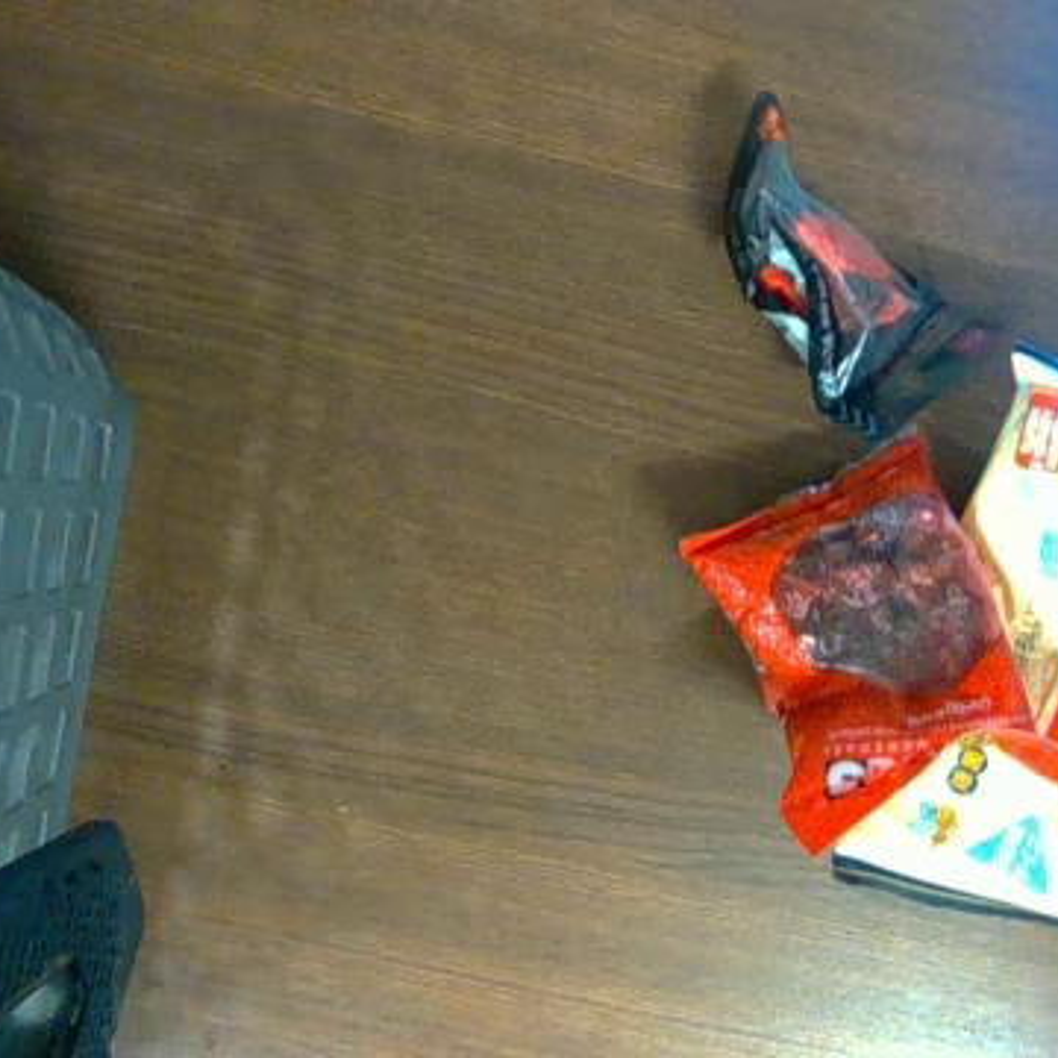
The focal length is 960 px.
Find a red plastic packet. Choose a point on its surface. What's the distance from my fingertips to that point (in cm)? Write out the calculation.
Where the fingertips would meet: at (603, 868), depth ~ 9.5 cm
Red plastic packet: at (841, 574), depth ~ 35.5 cm
Ahead = object depth - fingertip depth = 35.5 - 9.5 = 26.0 cm
Right of the fingertips ~ 8.6 cm
Down from the fingertips ~ -1.7 cm
Total distance = sqrt(ahead**2 + right**2 + down**2) = sqrt(26.0**2 + 8.6**2 + (-1.7)**2) = 27.4 cm
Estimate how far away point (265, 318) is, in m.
0.389
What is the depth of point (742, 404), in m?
0.394
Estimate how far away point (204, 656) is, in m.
0.388
